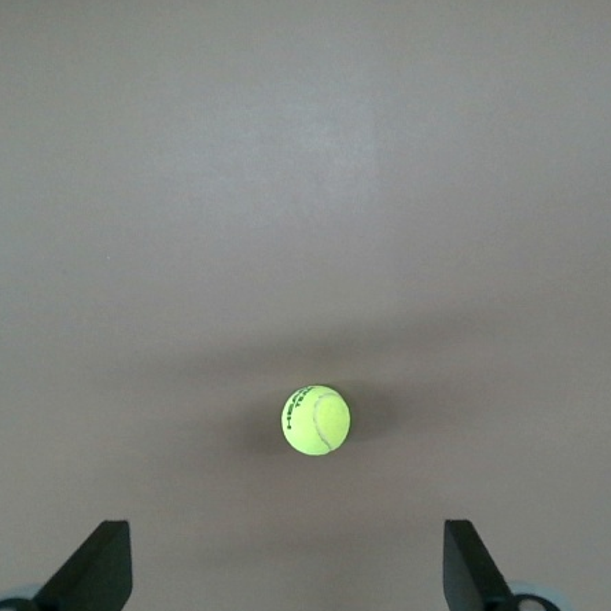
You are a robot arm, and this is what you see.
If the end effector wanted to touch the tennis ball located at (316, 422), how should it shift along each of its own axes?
Right 0.2 in, then down 2.0 in, then forward 12.5 in
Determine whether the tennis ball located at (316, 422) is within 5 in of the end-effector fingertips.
No
